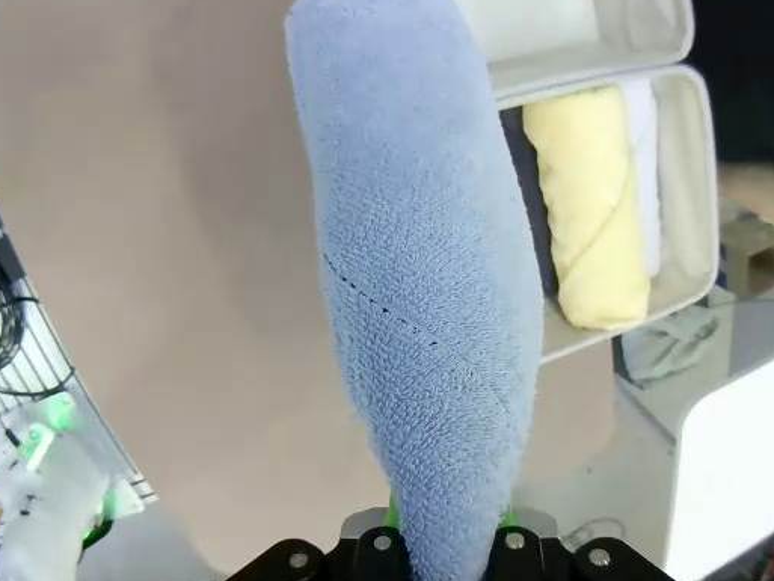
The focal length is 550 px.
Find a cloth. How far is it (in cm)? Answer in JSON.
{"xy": [577, 132], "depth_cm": 38.5}
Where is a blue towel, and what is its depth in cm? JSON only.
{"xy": [429, 273], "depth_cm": 11.6}
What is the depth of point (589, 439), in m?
0.736
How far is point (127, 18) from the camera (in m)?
0.366
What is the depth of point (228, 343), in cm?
53.2
